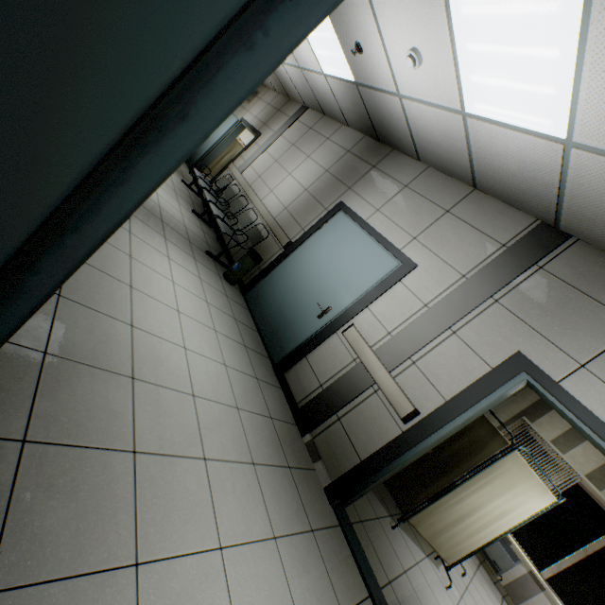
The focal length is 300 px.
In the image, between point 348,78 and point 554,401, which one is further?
point 348,78

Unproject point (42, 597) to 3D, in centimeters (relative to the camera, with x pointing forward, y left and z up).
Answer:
(101, 87, -99)

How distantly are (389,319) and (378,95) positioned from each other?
9.55 feet

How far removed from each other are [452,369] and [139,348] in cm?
268

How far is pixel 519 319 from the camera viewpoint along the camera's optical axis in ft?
8.96

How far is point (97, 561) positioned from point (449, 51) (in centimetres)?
391

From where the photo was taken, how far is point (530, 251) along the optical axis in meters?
2.92

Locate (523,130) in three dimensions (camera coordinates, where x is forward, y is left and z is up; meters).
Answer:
(2.45, -1.79, 1.39)

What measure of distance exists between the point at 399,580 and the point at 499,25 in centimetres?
463

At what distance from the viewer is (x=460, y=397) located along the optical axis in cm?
267

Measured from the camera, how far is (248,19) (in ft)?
1.45

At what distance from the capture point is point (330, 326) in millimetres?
3762

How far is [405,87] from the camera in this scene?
10.9 feet

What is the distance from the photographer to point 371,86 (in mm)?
3922

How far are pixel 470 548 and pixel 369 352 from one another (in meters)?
2.87

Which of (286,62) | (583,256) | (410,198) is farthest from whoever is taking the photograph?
(286,62)

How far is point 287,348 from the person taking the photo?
3982 mm

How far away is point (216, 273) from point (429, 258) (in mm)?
3042

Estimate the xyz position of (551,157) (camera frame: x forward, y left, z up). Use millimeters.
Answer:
(2383, -1962, 1143)

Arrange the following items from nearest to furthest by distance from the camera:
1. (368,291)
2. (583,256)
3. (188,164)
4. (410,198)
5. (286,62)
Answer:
1. (583,256)
2. (368,291)
3. (410,198)
4. (286,62)
5. (188,164)

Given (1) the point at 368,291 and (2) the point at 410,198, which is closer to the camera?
(1) the point at 368,291

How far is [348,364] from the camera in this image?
11.2ft
